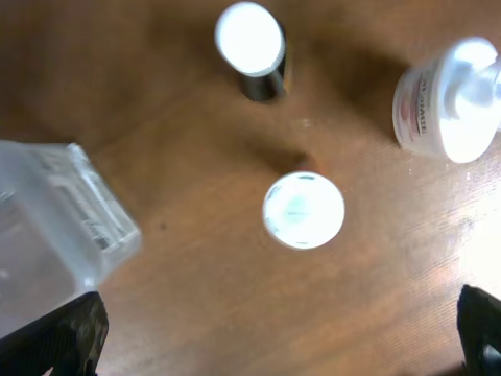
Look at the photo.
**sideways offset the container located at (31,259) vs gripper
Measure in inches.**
left 9.0 in

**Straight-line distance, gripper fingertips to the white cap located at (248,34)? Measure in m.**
approx. 0.126 m

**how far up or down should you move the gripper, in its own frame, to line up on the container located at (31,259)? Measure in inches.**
down 5.0 in

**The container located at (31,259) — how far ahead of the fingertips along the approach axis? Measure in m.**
approx. 0.192 m

